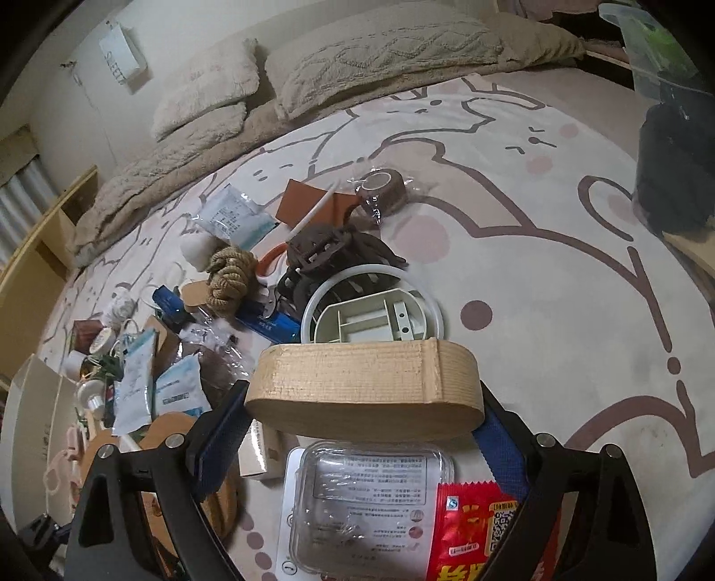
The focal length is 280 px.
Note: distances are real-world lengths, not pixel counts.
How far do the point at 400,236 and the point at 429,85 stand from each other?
0.572 m

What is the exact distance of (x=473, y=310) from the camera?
6.17 inches

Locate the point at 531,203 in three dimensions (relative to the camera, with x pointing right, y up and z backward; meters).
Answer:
(0.145, 0.088, -0.189)

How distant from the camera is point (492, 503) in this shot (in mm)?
85

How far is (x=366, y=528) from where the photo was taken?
0.093 meters

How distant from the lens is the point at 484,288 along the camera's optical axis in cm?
16.3

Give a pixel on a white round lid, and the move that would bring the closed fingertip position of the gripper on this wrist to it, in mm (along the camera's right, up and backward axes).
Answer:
(371, 309), offset (6, 36, -35)

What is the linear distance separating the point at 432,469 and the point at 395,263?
133mm

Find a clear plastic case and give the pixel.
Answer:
[367, 496]

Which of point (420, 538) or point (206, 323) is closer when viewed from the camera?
point (420, 538)

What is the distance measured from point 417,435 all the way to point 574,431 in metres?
0.084

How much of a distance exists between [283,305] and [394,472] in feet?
0.469

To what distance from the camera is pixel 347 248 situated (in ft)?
0.547

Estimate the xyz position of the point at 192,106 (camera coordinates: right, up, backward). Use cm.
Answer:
(-50.7, 61.0, -54.9)

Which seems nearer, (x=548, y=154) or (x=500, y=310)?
(x=500, y=310)

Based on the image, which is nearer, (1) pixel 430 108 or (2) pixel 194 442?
(2) pixel 194 442

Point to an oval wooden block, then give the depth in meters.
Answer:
(364, 380), 0.081 meters

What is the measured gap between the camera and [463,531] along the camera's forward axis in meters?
0.081

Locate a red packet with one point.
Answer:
(483, 532)

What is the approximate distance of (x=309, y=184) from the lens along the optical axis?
32.6 cm

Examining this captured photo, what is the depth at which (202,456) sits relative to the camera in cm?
6.4
